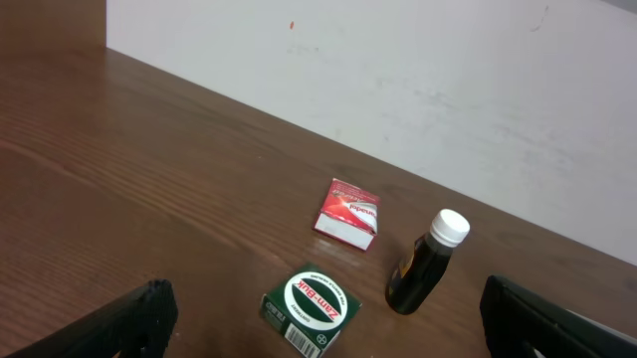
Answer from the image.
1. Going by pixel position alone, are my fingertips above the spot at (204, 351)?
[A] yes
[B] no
[A] yes
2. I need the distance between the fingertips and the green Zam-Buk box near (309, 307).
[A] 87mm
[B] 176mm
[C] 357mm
[B] 176mm
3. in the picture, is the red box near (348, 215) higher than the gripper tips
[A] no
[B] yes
[B] yes
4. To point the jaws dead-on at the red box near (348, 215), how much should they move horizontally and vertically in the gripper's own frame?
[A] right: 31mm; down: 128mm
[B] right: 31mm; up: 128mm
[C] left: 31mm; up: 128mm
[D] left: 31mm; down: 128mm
[A] right: 31mm; down: 128mm
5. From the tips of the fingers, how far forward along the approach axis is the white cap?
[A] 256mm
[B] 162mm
[B] 162mm
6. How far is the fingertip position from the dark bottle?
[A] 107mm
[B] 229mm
[B] 229mm
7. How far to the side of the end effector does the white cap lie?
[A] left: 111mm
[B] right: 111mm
[B] right: 111mm
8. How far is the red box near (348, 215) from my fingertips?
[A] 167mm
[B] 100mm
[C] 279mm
[C] 279mm
